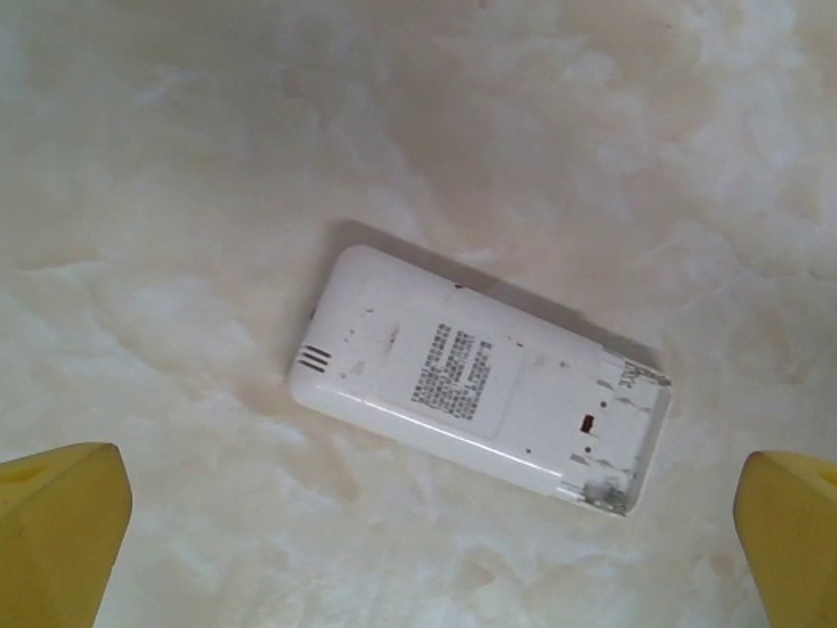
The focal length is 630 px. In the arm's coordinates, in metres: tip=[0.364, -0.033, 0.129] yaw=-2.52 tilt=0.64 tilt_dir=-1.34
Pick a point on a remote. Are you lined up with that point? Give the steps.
Remote: at (479, 381)
Going straight down, the gripper lands at: (342, 404)
Offset right in the picture ~ 0.043 m
Offset up in the picture ~ 0.006 m
Picture right, in the arm's axes = (cos(yaw), sin(yaw)) = (cos(-2.52), sin(-2.52)) = (-0.813, -0.582)
Picture up, in the arm's axes = (-sin(yaw), cos(yaw)) = (0.582, -0.813)
Move = offset right * picture right + offset up * picture up = 0.043 * (-0.813, -0.582) + 0.006 * (0.582, -0.813) = (-0.031, -0.030) m
New position = tip + move = (0.364, -0.033) + (-0.031, -0.030) = (0.333, -0.063) m
Distance to move = sqrt((-0.031)**2 + (-0.030)**2) = 0.043 m
Lined up (within 0.02 m)? 0.043 >= 0.02, so no
